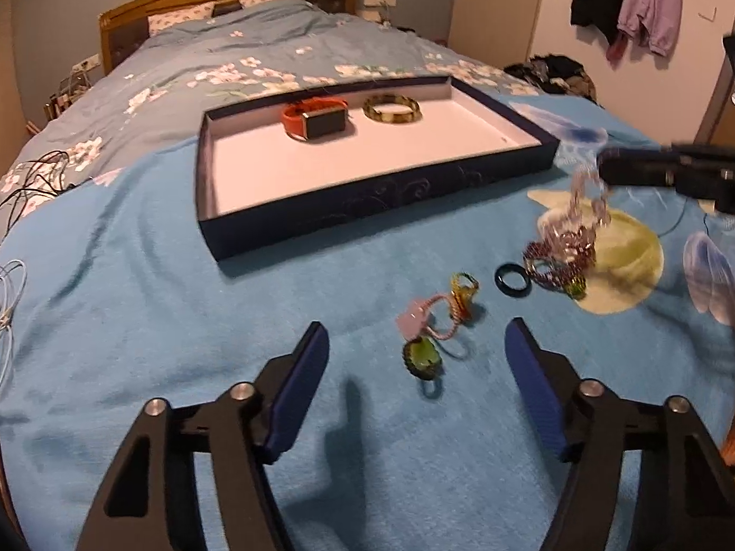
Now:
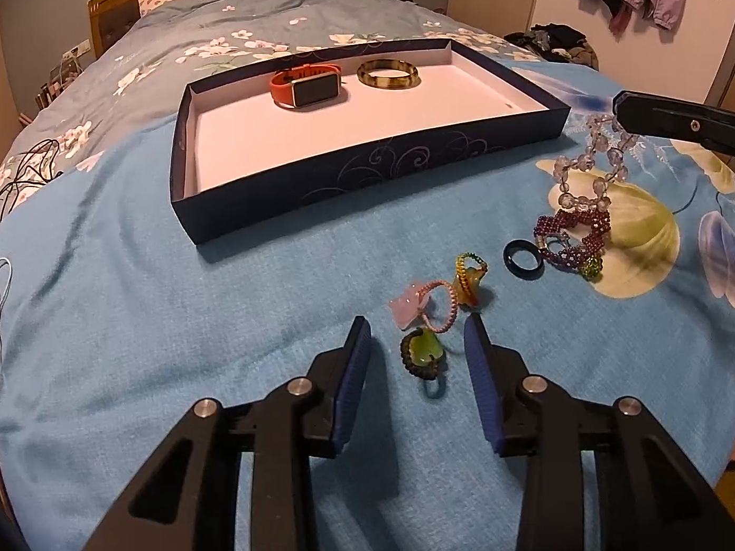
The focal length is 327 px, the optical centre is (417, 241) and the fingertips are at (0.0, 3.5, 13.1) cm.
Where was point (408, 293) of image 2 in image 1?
[412, 307]
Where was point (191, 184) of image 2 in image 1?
[211, 205]
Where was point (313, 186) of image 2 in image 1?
[324, 213]
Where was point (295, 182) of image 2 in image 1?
[307, 208]
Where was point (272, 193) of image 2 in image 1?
[287, 217]
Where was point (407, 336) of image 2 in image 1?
[408, 343]
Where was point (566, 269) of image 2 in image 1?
[552, 288]
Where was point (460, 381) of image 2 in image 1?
[454, 382]
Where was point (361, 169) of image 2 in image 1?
[367, 198]
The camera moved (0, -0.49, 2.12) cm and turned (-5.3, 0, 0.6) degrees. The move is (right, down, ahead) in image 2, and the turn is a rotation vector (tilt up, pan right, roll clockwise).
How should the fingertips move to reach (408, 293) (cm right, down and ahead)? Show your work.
Match in image 1: (412, 307)
Lens distortion: small
With the camera's turn undone = (412, 307) rotated by (5.3, 0, -0.6) degrees = (413, 276)
Parallax in y = 276 - 293 = -17 px
Pixels from centre = 276 - 241 = 35 px
Depth = (focal length * move down - pixels from centre * move ahead) / parallax = (327 * (-0.49) - 35 * 2.12) / (-17) = (-160.23 - 74.2) / (-17) = -234.43 / (-17) = 13.8 cm
Right of the camera = (x - centre x) * depth / focal length = (408 - 417) * 13.8 / 327 = -0.4 cm
Down from the camera = (y - centre y) * depth / focal length = (293 - 241) * 13.8 / 327 = 2.2 cm
Offset = (right, down, depth) - fingertips = (-0.4, 2.2, 13.8) - (0.0, 3.5, 13.1) = (-0.4, -1.3, 0.7) cm
Would the fingertips close on that exact spot? maybe
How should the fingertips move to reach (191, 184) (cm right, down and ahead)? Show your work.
Match in image 1: (211, 205)
Lens distortion: too large to triangulate
Depth by eye ≈ 16.9 cm
Right of the camera ≈ -14.4 cm
Down from the camera ≈ -3.6 cm
Offset = (right, down, depth) - fingertips = (-14.4, -3.6, 16.9) - (0.0, 3.5, 13.1) = (-14.4, -7.1, 3.8) cm
Would the fingertips close on that exact spot? no
